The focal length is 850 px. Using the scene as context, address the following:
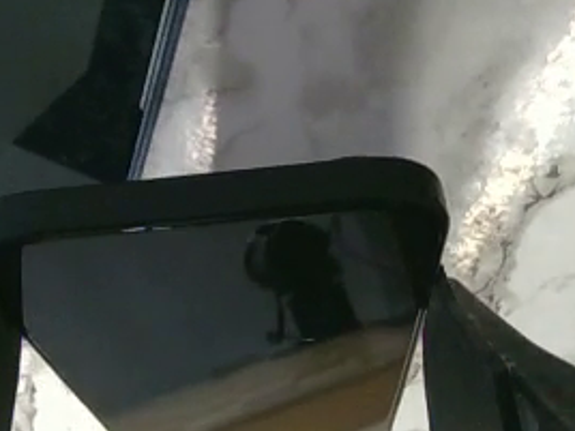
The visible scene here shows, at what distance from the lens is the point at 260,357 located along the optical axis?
15.9cm

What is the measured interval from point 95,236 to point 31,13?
0.302ft

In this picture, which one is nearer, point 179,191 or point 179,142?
point 179,191

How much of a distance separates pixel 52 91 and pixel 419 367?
0.131m

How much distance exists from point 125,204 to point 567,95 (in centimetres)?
11.1

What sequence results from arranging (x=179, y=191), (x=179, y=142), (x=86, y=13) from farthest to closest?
(x=179, y=142)
(x=86, y=13)
(x=179, y=191)

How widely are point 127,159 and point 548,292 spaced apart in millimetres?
115

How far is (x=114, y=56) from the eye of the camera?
0.193 meters

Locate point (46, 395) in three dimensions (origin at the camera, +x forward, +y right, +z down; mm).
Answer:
(298, -86, 64)

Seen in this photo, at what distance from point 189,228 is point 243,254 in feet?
0.035

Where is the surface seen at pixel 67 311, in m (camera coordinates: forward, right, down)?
(0.138, -0.036, 0.016)

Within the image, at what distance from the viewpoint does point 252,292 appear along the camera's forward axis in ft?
0.449

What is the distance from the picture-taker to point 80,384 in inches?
6.56

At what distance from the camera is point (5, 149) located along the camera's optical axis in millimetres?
217

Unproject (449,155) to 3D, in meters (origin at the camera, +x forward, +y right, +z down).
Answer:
(0.202, 0.038, -0.014)

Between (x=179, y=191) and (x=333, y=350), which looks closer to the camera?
(x=179, y=191)

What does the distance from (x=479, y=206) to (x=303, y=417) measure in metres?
0.067

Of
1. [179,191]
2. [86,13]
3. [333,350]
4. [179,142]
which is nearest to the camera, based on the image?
[179,191]

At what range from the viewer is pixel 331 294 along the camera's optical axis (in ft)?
0.457

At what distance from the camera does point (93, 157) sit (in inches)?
8.41

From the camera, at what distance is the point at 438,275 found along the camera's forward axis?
0.137 metres

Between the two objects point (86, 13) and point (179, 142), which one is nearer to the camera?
point (86, 13)

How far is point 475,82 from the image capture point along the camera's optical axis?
18.9 cm
